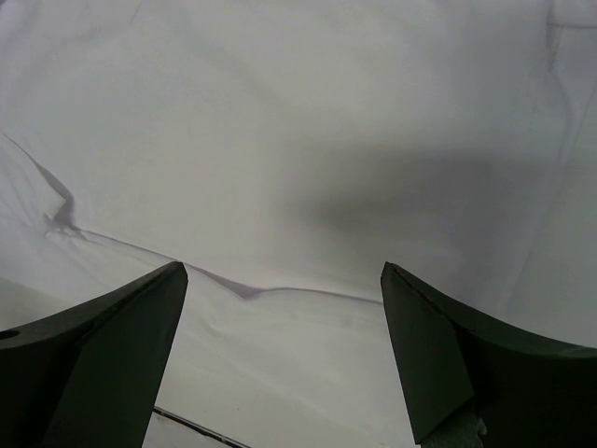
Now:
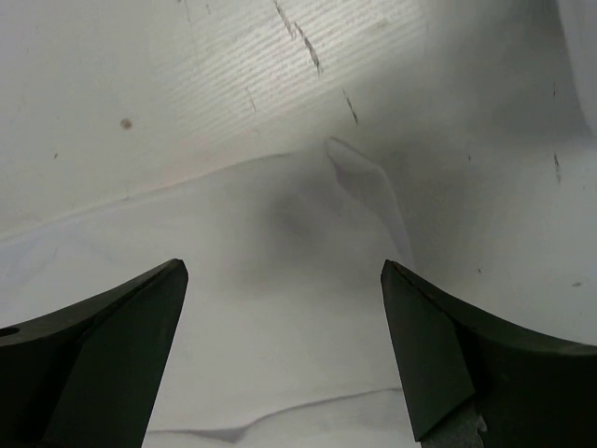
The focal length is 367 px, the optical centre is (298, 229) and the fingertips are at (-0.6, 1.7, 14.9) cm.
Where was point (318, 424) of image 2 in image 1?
[340, 317]
